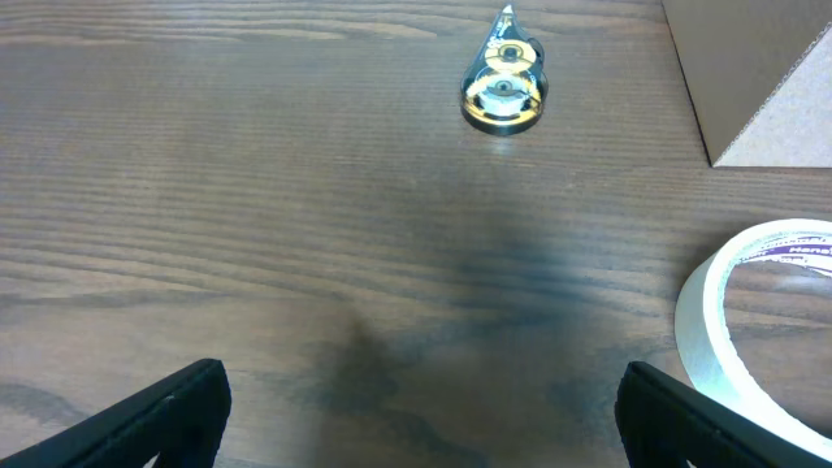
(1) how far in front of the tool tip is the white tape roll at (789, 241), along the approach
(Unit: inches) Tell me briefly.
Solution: About 3 inches along the axis.
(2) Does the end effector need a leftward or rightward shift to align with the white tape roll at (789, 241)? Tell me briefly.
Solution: The white tape roll at (789, 241)? right.
